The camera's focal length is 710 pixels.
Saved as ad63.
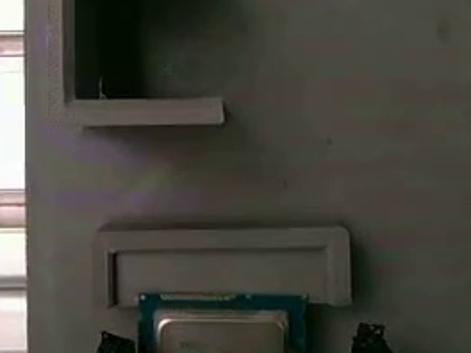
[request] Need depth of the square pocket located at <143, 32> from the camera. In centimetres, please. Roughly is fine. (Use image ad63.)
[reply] Estimated at 17 centimeters.
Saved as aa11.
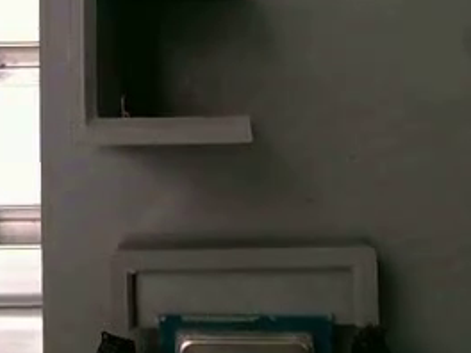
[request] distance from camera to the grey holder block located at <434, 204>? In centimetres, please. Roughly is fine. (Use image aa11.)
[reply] Depth: 17 centimeters.
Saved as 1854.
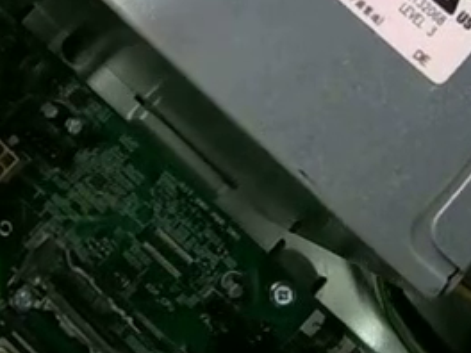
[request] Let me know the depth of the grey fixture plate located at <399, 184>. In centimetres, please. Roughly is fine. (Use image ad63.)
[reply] 17 centimeters from the camera.
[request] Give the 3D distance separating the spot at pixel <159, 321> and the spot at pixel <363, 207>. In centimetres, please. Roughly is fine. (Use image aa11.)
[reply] My estimate is 5 centimeters.
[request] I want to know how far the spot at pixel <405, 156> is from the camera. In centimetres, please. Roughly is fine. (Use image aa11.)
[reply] Approximately 17 centimeters.
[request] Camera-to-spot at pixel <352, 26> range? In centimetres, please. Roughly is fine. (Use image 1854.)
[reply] 8 centimeters, roughly.
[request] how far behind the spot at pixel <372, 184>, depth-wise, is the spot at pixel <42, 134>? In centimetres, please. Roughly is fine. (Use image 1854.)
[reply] That's about 14 centimeters.
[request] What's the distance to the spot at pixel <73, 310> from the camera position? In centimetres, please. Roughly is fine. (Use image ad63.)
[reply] The spot at pixel <73, 310> sits about 17 centimeters away.
